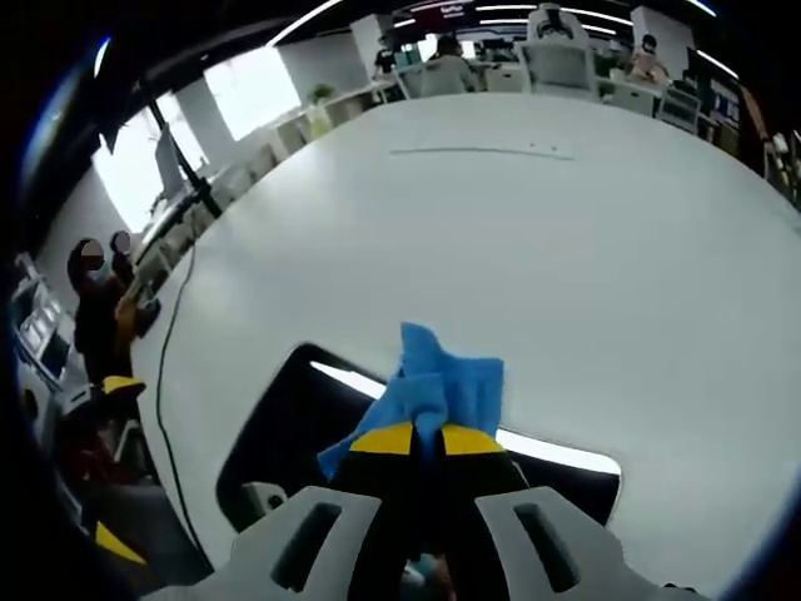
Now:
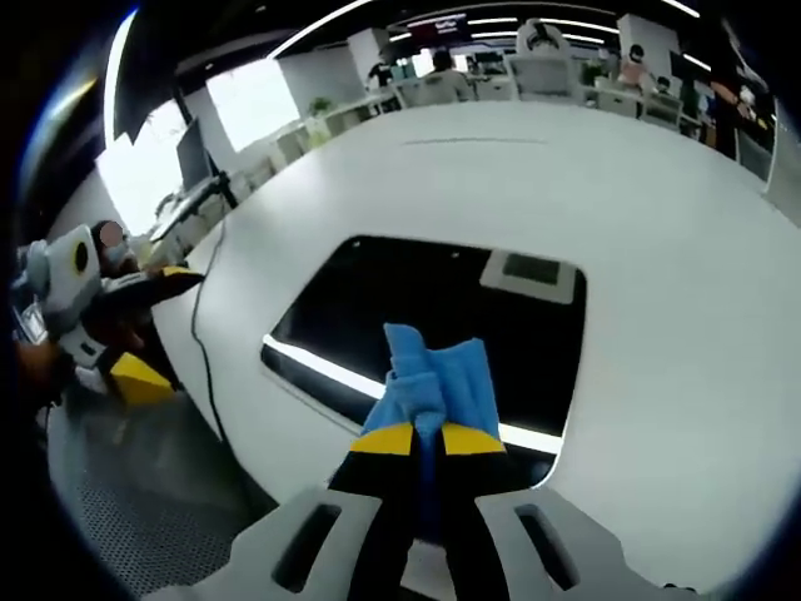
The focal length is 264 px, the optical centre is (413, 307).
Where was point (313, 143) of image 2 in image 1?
[314, 131]
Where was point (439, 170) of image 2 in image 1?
[436, 208]
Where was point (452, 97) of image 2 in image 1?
[458, 86]
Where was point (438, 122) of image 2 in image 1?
[441, 119]
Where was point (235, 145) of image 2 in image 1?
[234, 135]
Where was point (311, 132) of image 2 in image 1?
[311, 119]
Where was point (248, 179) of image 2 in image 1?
[248, 168]
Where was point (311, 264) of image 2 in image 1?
[258, 371]
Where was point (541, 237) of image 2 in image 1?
[577, 383]
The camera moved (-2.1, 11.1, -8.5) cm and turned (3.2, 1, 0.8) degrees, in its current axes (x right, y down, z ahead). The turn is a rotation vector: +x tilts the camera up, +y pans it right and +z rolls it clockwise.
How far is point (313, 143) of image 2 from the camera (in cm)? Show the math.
Match in image 1: (314, 131)
Lens distortion: too large to triangulate
Estimated depth ≈ 313.2 cm
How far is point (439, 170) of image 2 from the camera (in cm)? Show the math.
Match in image 1: (436, 208)
Lens distortion: too large to triangulate
Estimated depth ≈ 34.5 cm
